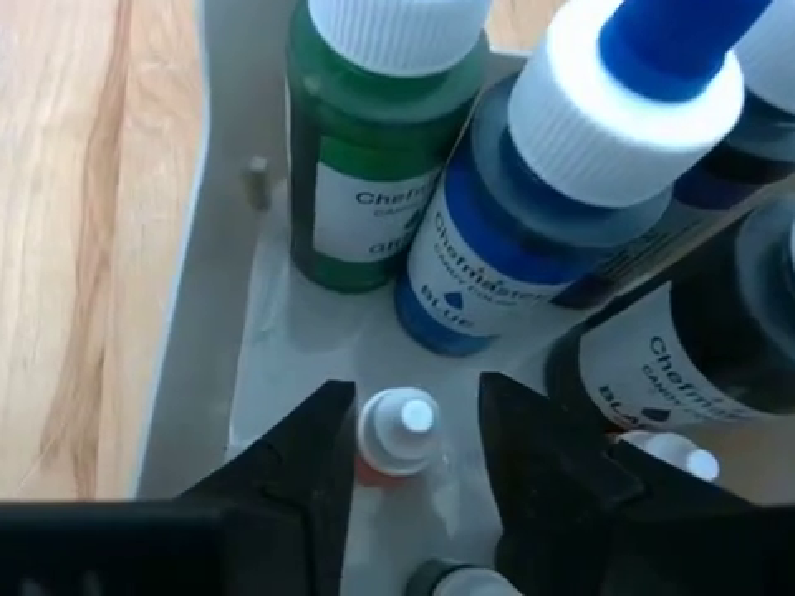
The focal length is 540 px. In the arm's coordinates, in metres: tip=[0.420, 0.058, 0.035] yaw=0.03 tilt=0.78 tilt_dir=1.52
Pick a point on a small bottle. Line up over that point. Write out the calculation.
Small bottle: at (395, 434)
Going straight down, the gripper lands at: (419, 391)
Error right in the picture ≈ -0.005 m
Error up in the picture ≈ -0.009 m
Picture right, in the arm's axes = (cos(yaw), sin(yaw)) = (cos(0.03), sin(0.03)) = (1.000, 0.030)
Picture up, in the arm's axes = (-sin(yaw), cos(yaw)) = (-0.030, 1.000)
Move = error right × picture right + error up × picture up = -0.005 × (1.000, 0.030) + (-0.009) × (-0.030, 1.000) = (-0.005, -0.009) m
New position = tip + move = (0.420, 0.058) + (-0.005, -0.009) = (0.415, 0.049) m
Length of the move = √((-0.005)² + (-0.009)²) = 0.010 m
Lined up already (within 0.02 m)? 0.010 < 0.02, so yes
